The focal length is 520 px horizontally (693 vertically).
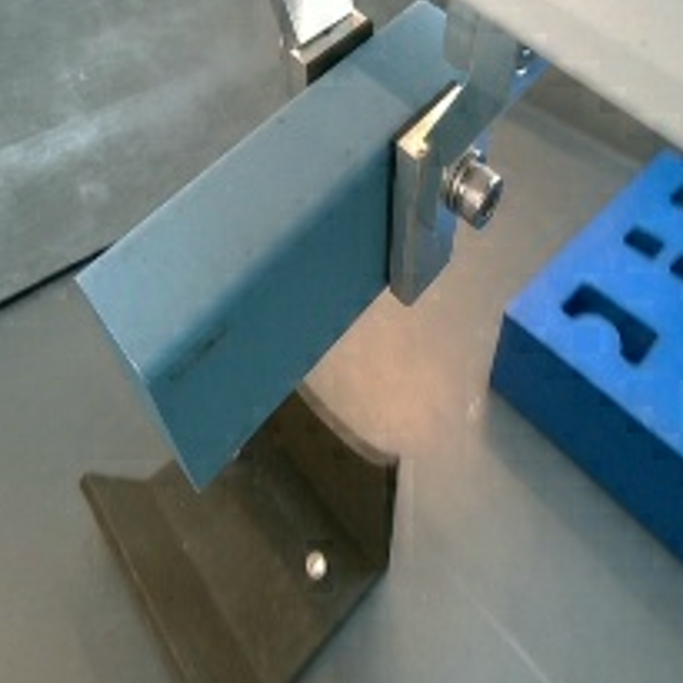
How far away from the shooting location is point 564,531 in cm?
28.9

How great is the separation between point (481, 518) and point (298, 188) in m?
0.221

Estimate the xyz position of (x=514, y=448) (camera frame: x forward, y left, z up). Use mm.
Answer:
(320, -107, -49)

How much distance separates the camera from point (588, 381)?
284 millimetres

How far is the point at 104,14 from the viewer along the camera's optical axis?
0.434 metres

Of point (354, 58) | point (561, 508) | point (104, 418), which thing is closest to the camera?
point (354, 58)

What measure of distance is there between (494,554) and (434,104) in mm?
210

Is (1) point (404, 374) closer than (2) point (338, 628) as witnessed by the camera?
No

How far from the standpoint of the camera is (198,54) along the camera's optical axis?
1.543ft

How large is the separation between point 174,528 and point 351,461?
105mm

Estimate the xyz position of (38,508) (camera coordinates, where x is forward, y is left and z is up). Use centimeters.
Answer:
(29.7, 17.2, -7.1)

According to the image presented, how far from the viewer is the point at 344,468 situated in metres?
0.257

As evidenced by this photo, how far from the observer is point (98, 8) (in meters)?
0.432

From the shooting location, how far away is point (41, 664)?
251 mm

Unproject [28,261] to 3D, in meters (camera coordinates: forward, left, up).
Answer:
(0.392, 0.236, 0.045)

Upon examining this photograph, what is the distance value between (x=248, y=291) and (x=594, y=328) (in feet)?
0.853

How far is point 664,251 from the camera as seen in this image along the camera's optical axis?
34.7cm

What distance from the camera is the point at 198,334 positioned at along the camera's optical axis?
0.104 metres

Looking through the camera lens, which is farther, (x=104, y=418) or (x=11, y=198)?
(x=11, y=198)

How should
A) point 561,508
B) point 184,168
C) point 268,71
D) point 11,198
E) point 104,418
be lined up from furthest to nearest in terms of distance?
point 268,71, point 184,168, point 11,198, point 104,418, point 561,508

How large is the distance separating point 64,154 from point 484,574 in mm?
383

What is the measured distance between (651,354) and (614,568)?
0.093m
